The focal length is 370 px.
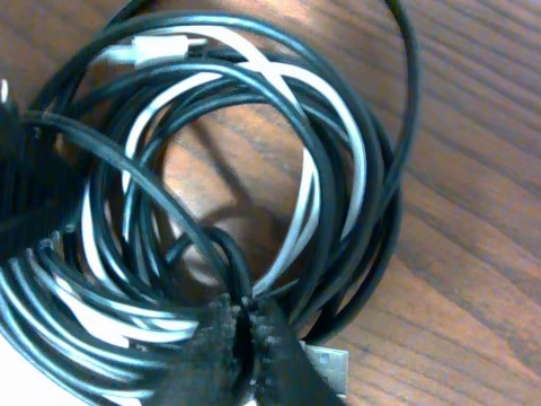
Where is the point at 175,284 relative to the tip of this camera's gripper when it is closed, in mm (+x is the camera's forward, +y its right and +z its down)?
(26, -23, -7)

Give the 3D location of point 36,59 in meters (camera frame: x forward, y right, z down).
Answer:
(0.123, -0.084, -0.052)

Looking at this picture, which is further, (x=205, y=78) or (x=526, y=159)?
(x=526, y=159)

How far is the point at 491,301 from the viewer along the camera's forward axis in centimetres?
13.4

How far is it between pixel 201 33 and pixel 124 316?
0.092 meters

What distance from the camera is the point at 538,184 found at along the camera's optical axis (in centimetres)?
13.7

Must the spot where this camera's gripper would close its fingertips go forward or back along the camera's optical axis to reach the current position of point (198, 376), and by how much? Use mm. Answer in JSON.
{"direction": "back", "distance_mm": 32}

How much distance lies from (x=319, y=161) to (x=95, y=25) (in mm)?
94

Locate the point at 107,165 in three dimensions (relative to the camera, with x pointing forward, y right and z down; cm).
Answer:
(11.4, -5.3, -1.2)

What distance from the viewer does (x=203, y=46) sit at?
0.118m

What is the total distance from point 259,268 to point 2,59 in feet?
0.390

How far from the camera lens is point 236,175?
0.127m

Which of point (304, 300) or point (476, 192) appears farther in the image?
point (476, 192)

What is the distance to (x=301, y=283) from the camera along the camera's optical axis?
0.367ft

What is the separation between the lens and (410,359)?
130 mm

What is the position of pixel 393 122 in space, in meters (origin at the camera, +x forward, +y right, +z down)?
(0.133, 0.043, -0.028)

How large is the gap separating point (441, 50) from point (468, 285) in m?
0.084

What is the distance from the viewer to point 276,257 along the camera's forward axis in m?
0.119

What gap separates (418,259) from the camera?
13.2cm

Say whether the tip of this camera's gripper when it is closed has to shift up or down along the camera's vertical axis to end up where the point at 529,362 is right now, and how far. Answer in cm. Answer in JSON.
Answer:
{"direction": "down", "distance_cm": 2.0}

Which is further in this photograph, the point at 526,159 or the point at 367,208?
the point at 526,159

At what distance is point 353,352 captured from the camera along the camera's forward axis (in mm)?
128

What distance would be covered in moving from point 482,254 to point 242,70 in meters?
0.103

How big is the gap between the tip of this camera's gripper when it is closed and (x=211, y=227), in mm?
41

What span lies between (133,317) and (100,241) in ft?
0.085
